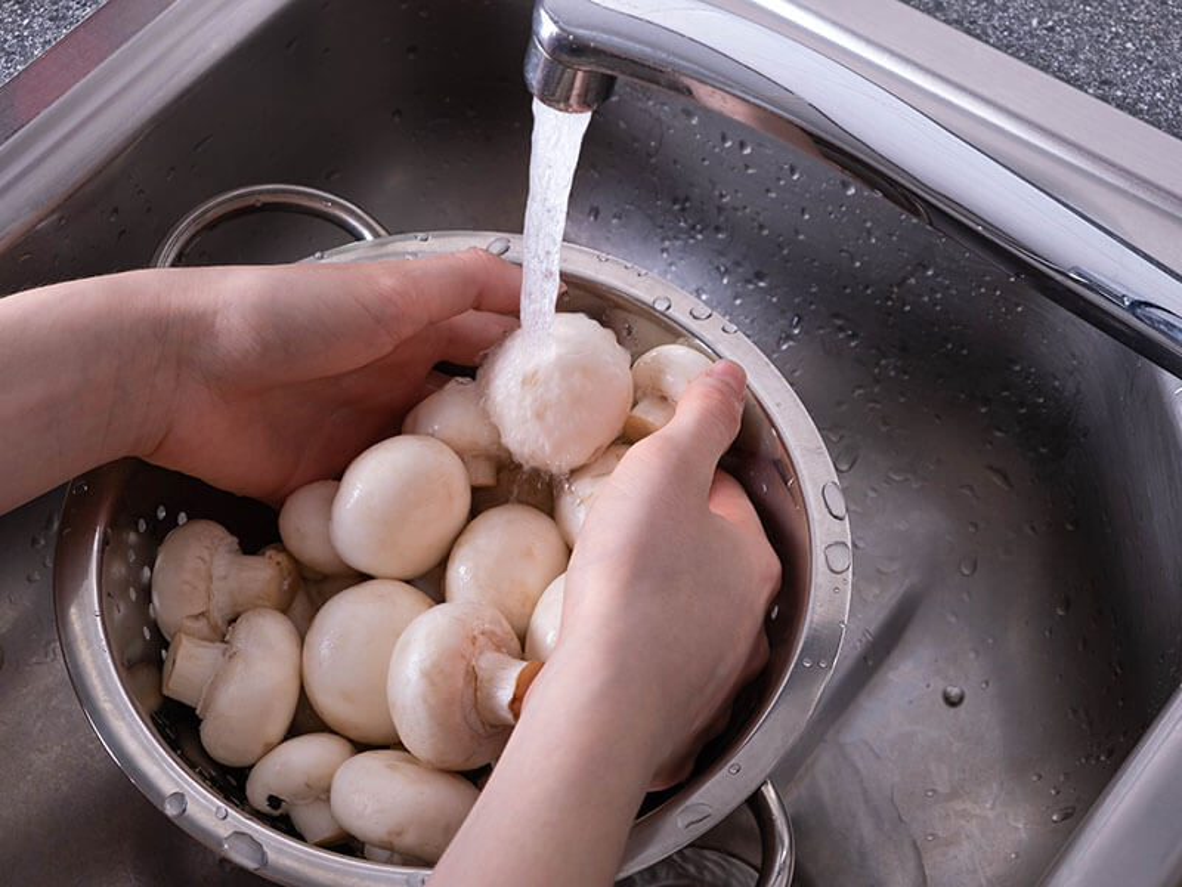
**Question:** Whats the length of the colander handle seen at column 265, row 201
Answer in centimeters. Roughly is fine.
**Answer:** Around 7 cm.

